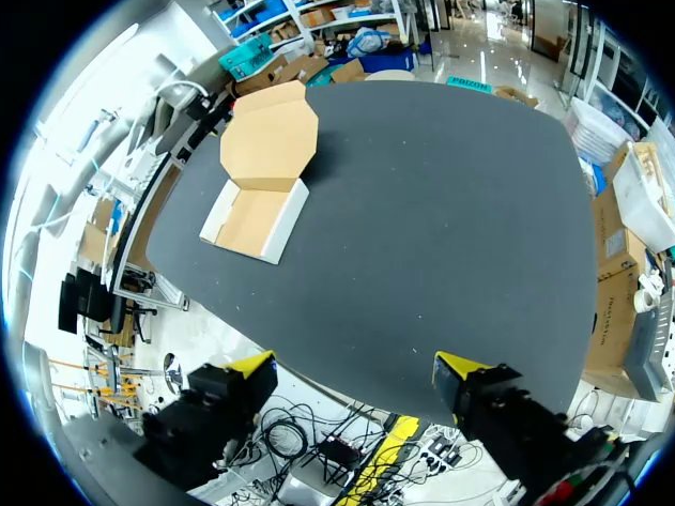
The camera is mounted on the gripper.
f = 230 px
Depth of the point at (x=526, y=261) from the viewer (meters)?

~0.23 m

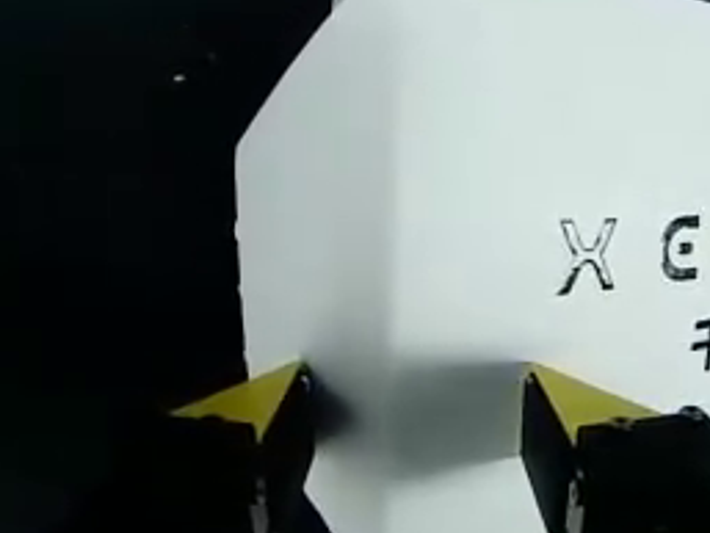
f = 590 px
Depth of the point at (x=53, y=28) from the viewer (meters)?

~0.12 m

